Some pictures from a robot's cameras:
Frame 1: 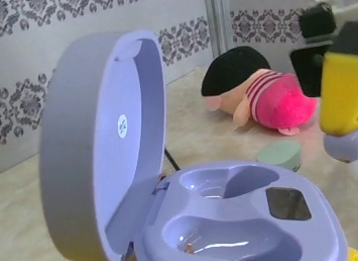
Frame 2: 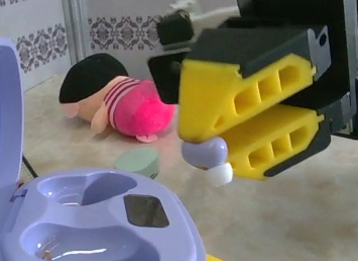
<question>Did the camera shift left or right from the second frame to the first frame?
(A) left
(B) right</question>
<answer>A</answer>
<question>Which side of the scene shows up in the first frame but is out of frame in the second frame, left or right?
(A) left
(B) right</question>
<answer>A</answer>
